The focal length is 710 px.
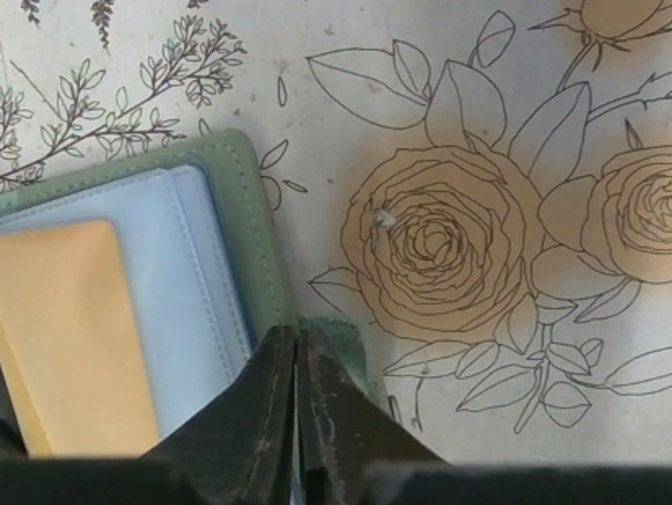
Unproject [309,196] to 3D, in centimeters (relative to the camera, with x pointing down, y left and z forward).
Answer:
(-1.2, 0.6, 14.7)

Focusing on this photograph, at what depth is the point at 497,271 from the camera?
14.2cm

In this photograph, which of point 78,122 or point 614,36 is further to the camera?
point 78,122

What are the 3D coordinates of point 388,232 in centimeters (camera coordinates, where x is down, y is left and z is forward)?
(-0.4, -1.0, 14.5)

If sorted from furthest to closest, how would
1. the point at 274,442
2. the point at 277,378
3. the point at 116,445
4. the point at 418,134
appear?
the point at 116,445
the point at 418,134
the point at 277,378
the point at 274,442

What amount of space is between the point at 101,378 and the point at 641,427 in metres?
0.115

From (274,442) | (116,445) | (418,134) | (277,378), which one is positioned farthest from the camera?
(116,445)

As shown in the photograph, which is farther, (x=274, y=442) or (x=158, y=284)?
(x=158, y=284)

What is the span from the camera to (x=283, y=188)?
14.8cm

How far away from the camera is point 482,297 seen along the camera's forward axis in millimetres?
143

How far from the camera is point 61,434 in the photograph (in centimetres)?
16.1

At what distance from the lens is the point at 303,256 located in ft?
0.492

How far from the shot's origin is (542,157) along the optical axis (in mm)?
135

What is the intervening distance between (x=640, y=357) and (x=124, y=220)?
0.108m

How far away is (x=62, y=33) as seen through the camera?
151 mm

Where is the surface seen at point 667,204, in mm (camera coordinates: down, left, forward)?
(-9, -61, 132)

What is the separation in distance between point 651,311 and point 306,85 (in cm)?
8.0

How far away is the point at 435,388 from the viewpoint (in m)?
0.150

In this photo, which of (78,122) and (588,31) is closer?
(588,31)

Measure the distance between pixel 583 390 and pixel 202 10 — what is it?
0.109 m

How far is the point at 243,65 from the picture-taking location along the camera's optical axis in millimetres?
144

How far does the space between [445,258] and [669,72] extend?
0.052 meters

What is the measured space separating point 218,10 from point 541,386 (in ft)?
0.330
